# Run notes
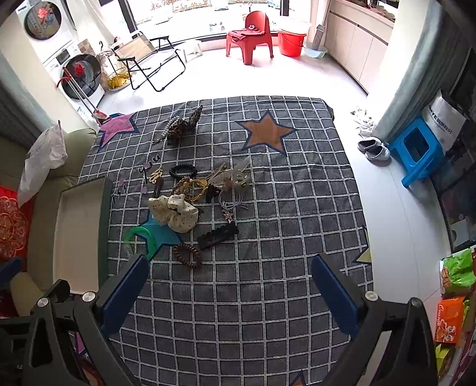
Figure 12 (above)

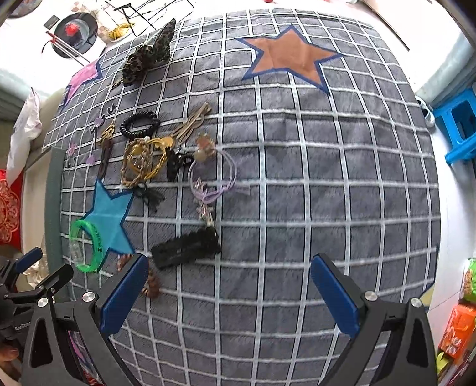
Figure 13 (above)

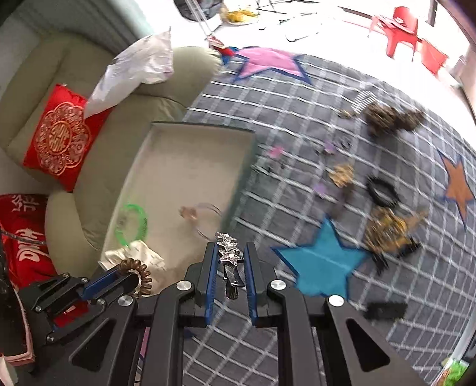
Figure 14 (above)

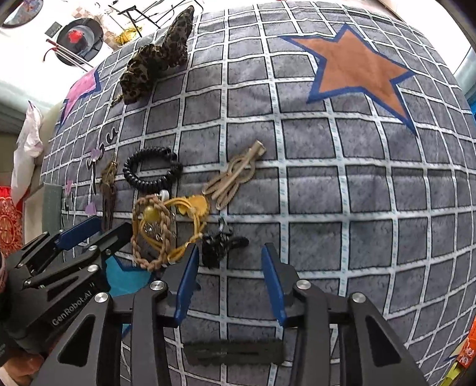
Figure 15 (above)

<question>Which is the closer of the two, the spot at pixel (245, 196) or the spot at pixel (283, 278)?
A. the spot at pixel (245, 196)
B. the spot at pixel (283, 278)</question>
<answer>B.</answer>
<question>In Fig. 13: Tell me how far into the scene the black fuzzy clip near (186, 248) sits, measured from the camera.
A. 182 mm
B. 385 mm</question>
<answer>A.</answer>
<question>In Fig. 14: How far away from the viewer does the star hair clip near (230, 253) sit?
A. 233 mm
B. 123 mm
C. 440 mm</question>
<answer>B.</answer>
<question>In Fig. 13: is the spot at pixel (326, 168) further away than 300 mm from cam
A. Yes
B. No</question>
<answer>B.</answer>
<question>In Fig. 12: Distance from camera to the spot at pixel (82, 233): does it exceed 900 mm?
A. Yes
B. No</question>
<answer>B.</answer>
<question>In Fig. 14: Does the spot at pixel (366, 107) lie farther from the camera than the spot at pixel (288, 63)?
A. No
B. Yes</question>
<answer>A.</answer>
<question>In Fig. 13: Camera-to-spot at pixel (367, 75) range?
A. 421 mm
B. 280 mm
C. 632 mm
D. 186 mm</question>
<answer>D.</answer>
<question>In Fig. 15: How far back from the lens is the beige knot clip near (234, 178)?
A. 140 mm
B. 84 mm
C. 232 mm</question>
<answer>A.</answer>
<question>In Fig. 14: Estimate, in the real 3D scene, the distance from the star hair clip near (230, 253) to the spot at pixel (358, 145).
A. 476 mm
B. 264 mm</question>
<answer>B.</answer>
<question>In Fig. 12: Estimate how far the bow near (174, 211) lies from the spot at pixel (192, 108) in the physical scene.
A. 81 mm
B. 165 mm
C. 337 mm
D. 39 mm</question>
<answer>C.</answer>
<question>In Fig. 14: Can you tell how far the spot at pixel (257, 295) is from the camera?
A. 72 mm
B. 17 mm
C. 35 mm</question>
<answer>A.</answer>
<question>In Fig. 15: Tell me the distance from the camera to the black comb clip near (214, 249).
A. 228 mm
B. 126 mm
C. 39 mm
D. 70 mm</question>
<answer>B.</answer>
